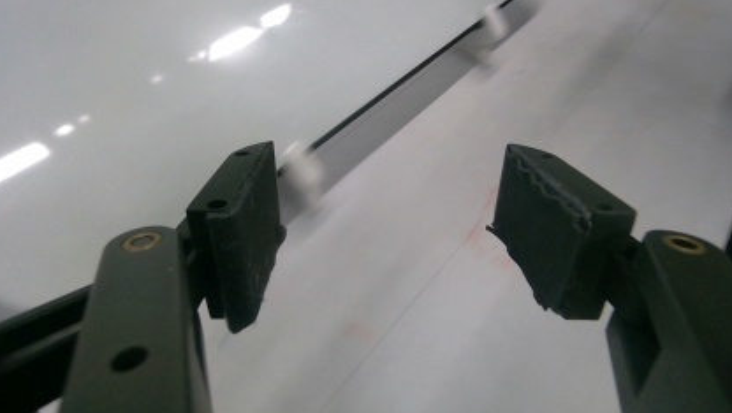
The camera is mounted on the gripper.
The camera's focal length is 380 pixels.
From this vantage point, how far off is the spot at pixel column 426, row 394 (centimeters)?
Approximately 15.9 cm.
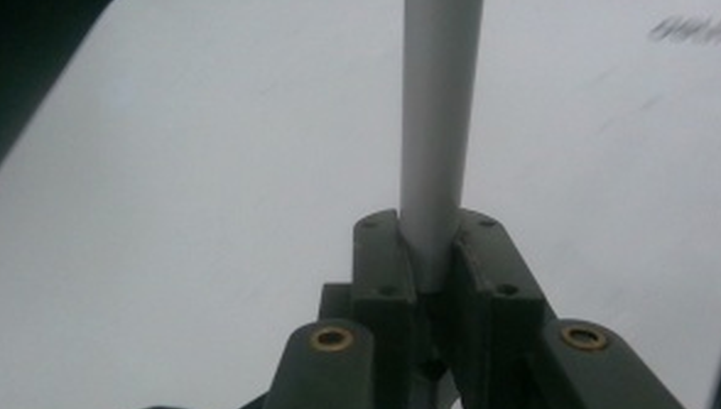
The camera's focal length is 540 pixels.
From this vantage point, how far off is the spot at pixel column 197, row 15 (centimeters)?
Approximately 31.0 cm.
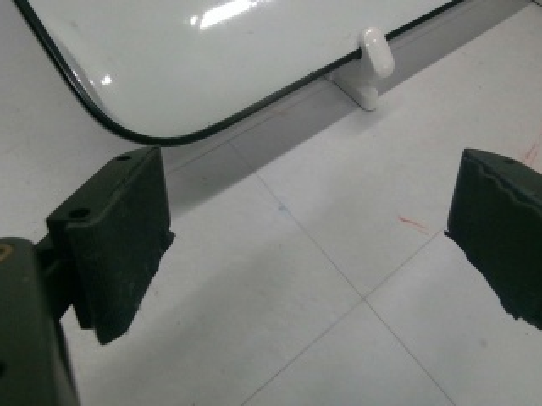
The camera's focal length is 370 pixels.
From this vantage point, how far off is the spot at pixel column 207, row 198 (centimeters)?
Approximately 15.8 cm.
